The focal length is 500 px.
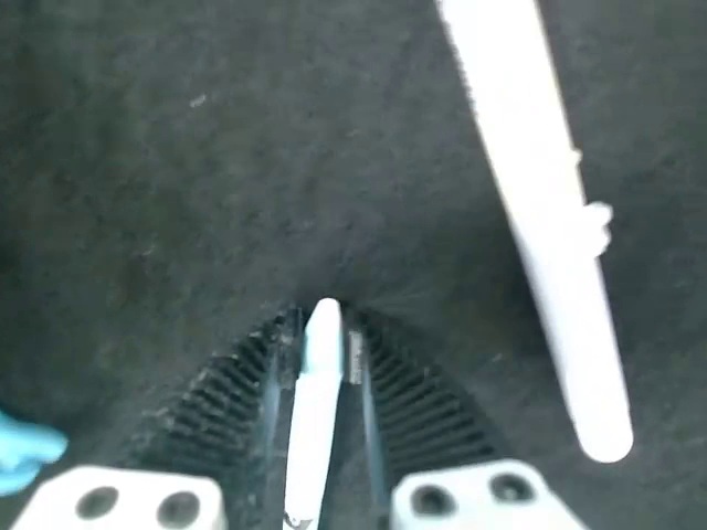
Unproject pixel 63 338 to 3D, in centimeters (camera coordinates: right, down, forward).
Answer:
(-7.4, 2.0, 13.1)

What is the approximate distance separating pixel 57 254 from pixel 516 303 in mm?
109

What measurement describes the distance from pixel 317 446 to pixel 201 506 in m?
0.064

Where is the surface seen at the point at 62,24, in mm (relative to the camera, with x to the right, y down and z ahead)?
(-54, -45, 95)

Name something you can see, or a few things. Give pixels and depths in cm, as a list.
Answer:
- white pen [312, 410]: 12.9 cm

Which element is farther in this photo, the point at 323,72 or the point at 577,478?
the point at 577,478

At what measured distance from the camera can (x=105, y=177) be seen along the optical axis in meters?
0.109

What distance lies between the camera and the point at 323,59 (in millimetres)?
95

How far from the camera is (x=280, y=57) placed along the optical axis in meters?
0.095

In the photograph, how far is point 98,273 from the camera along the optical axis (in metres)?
0.121

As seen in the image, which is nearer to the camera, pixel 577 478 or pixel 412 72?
pixel 412 72

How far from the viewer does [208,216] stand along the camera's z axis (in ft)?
0.367

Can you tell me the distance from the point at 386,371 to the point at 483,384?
0.123 feet

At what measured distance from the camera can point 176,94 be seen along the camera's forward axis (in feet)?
0.326

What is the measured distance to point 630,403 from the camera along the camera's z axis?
128 millimetres

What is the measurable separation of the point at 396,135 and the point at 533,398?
0.254 ft

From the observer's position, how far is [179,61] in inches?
3.79
